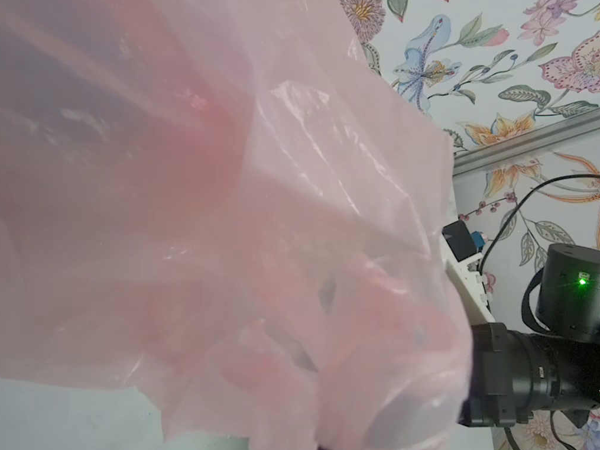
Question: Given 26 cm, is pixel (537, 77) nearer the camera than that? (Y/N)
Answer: N

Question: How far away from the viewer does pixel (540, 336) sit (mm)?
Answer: It's roughly 301 mm from the lens.

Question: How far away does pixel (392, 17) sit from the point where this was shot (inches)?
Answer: Roughly 21.8 in from the viewpoint.

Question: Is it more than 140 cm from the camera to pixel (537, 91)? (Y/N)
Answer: N

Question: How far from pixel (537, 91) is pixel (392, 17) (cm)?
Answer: Roughly 33.7 cm.

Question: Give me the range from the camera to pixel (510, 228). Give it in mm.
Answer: Its depth is about 803 mm.

